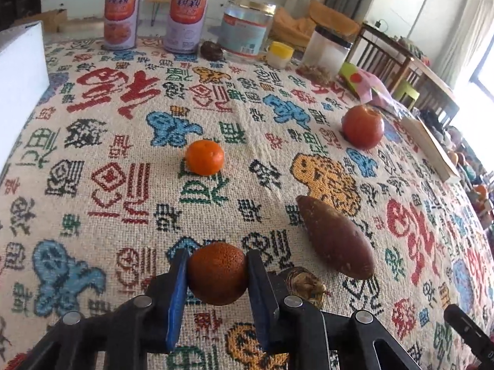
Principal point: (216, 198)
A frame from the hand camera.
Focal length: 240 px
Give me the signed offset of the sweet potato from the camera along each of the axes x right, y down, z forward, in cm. (9.3, 3.3, 16.8)
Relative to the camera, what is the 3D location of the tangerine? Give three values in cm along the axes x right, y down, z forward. (-0.8, -3.2, 19.8)
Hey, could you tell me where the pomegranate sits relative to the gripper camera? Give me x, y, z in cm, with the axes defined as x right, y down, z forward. (20.7, -9.7, 28.0)
